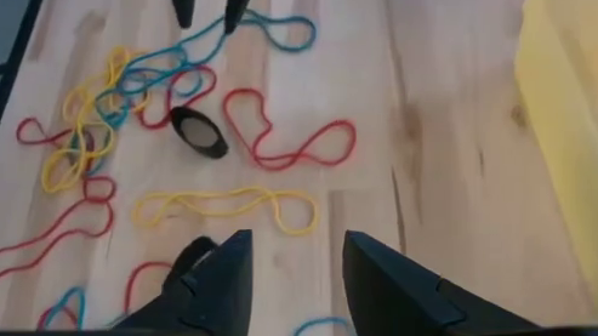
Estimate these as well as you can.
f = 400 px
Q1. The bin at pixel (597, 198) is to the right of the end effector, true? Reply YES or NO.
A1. YES

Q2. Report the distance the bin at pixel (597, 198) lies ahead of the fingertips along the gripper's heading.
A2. That'd be 8 centimeters.

